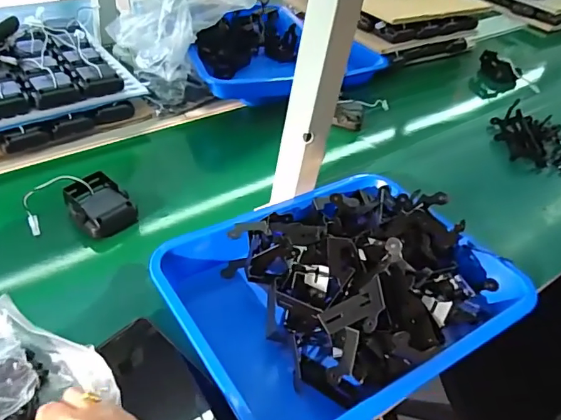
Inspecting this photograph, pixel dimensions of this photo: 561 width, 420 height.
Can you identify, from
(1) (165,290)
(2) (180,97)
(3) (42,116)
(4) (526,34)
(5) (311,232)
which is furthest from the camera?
(4) (526,34)

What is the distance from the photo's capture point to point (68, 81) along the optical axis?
0.69 metres

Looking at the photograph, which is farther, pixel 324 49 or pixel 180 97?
pixel 180 97

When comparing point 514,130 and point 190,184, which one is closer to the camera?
point 514,130

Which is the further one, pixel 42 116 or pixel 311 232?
pixel 42 116

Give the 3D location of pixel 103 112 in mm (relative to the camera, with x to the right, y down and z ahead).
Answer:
(-288, -158, 737)

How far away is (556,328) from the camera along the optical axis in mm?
1141

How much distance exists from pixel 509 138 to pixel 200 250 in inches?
24.90

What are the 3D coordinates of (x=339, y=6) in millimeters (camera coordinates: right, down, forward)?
(57, -202, 472)

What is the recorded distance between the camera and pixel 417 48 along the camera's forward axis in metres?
1.10

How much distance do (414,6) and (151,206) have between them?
2.481ft

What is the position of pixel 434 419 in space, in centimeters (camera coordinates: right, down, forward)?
(36.1, 49.8, 119.9)

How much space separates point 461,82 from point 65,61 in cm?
91.0

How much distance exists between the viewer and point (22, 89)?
65.6 centimetres

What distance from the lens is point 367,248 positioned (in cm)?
54.6

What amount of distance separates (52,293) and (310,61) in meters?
0.39

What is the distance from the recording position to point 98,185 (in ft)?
2.02

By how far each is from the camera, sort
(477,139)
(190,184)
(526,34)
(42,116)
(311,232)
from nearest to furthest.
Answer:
(311,232) → (42,116) → (477,139) → (190,184) → (526,34)

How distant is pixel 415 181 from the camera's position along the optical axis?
838 millimetres

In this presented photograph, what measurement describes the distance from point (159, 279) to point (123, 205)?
0.16 meters

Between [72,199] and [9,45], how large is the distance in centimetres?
36.5

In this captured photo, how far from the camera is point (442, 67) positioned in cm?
115.8

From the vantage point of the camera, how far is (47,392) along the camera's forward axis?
425 millimetres
